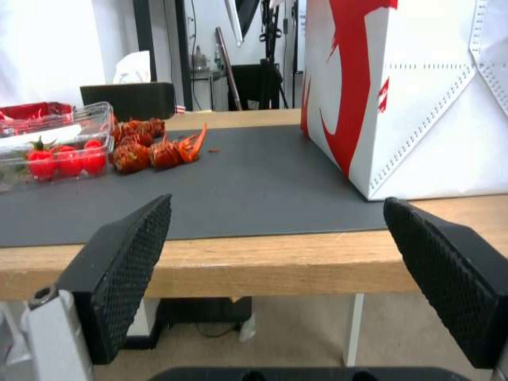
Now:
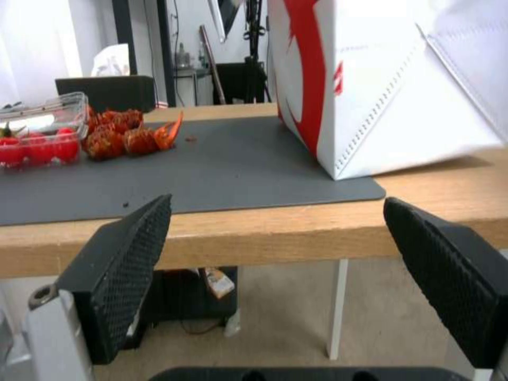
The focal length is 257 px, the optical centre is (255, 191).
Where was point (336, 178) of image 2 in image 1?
[370, 198]
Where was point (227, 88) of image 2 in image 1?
[242, 89]
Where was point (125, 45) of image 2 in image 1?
[146, 52]
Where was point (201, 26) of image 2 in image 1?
[217, 28]
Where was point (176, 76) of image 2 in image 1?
[193, 79]
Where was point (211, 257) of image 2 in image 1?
[244, 286]
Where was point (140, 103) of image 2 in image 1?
[161, 109]
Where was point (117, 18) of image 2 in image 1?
[138, 25]
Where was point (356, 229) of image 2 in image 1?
[397, 263]
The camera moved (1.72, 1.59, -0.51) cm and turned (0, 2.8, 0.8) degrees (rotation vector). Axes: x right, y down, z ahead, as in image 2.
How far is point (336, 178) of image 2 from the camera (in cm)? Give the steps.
Match in image 1: (370, 198)
Lens distortion: small
Corrected for the turn = (370, 198) rotated by (0, -2.8, -0.8) degrees = (355, 196)
Disparity in x = 355 - 336 = 19 px
Pixels from centre = 355 - 255 = 100 px
Depth = (focal length * move right - pixels from centre * move ahead) / disparity = (257 * 1.72 - 100 * (-0.51)) / 19 = (442.04 - (-51)) / 19 = 493.04 / 19 = 25.9 cm
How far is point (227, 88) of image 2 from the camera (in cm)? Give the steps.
Match in image 1: (242, 89)
Lens distortion: small, but non-square pixels can throw off triangulation
Depth by eye: about 270.1 cm
